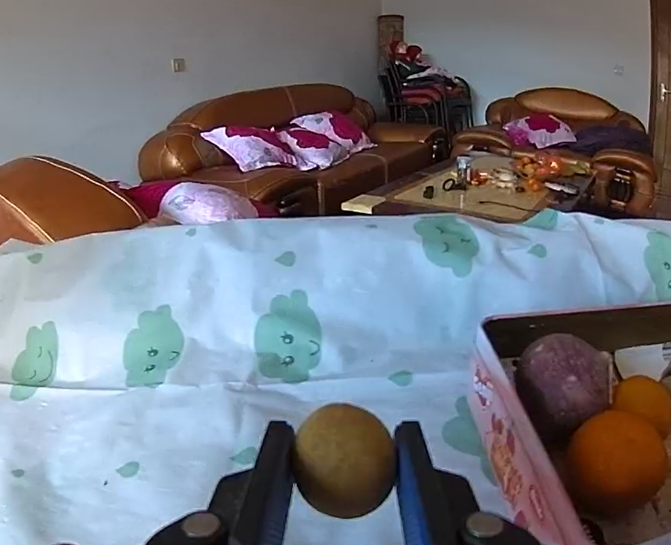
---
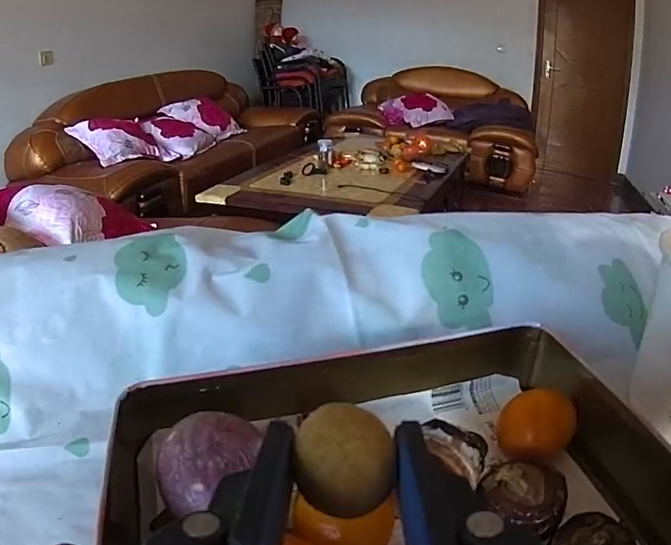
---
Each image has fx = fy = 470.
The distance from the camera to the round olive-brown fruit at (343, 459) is 0.100 meters.
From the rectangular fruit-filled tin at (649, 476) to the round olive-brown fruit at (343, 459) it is 0.137 meters.
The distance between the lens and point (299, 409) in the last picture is 0.208 meters.
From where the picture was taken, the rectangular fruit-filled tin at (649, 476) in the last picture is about 0.144 meters away.
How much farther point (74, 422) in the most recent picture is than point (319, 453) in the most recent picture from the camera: 0.108 meters.
